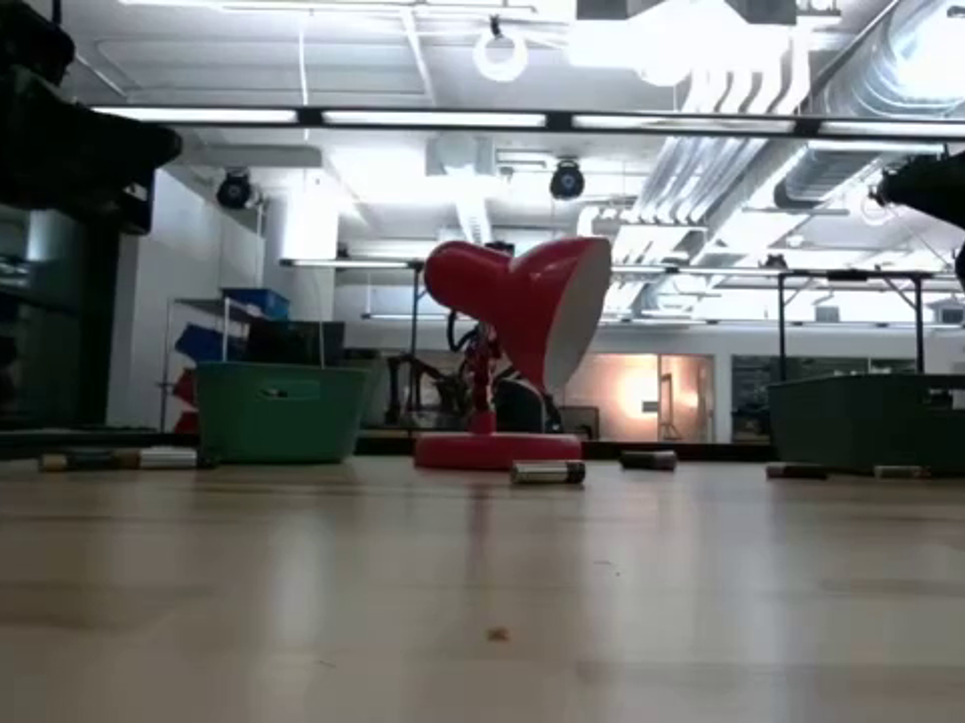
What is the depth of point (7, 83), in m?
0.331
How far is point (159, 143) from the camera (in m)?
0.357
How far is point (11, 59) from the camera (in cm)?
36.7
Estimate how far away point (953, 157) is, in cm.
39.8
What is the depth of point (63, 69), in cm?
40.7
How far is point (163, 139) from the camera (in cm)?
35.7
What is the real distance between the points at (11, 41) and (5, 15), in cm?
1.3
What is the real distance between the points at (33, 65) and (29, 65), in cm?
0.3
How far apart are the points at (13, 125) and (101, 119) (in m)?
0.039
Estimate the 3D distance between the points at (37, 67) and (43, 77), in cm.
0.7
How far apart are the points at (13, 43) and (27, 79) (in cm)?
4.8
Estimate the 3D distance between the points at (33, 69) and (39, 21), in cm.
2.7
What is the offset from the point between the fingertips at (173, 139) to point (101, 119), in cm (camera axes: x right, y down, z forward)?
-3.3, -0.7, -1.1
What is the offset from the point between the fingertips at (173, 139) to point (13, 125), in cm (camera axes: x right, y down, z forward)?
-6.6, 0.3, -2.9
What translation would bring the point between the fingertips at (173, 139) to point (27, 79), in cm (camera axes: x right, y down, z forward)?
-6.5, -2.4, -2.2
